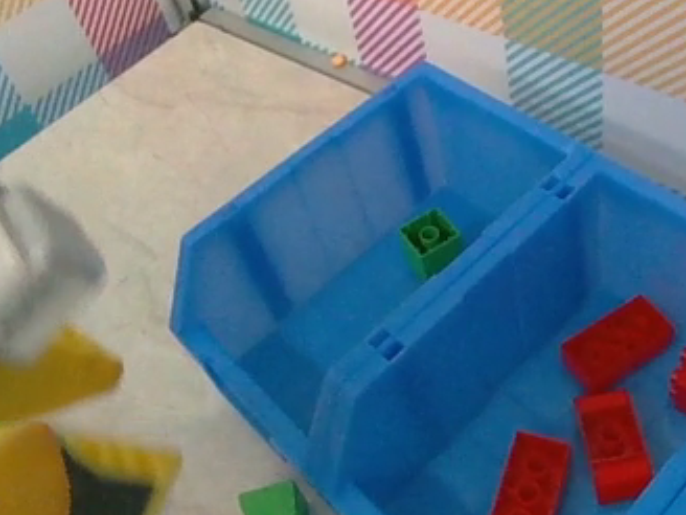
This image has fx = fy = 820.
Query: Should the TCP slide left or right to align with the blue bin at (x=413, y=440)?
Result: The answer is left.
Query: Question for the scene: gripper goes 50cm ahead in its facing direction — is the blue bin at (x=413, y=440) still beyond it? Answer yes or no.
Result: no
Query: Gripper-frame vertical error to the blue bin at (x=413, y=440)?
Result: The gripper should go 27.3cm down.
